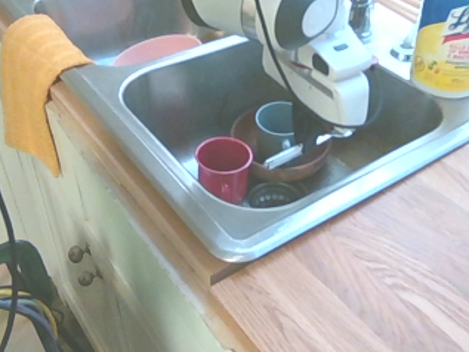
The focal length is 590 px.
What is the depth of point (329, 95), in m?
0.765
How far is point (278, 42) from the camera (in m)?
0.646
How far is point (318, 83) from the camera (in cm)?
77.7
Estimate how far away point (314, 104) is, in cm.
79.8
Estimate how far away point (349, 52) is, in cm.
73.2
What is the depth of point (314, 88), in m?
0.786
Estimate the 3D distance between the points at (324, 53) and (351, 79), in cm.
4.7
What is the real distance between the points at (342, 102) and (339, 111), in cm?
1.9
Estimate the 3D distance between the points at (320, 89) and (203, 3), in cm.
20.0
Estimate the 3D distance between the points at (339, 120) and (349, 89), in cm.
4.8
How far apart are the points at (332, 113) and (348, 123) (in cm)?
2.9
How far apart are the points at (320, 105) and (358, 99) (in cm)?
6.3
